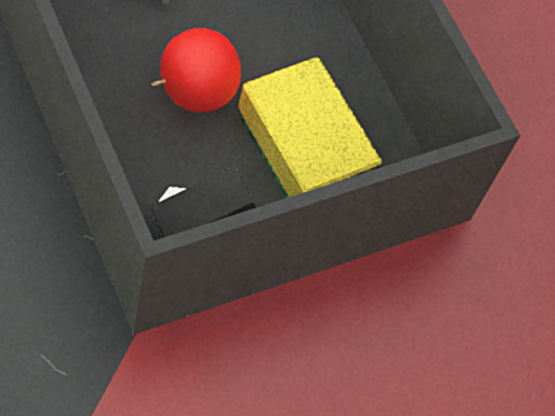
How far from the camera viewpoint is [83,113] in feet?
2.890

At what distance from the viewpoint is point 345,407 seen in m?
0.945

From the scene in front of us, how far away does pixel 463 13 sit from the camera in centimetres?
111.2

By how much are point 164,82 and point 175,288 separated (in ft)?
0.569

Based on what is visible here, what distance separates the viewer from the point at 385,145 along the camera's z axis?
1041 mm

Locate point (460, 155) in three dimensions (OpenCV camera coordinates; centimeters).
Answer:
(11.6, -3.3, 90.8)

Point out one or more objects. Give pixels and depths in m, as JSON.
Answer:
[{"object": "block", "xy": [204, 202], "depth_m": 0.939}, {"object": "sponge", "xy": [304, 129], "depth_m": 0.993}]

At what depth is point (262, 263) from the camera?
93.0cm

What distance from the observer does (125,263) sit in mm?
900

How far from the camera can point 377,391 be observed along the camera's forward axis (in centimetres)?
95.4

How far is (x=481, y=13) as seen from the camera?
111.5 centimetres

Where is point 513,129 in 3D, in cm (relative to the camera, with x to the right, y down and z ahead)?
(15.2, -5.1, 92.3)
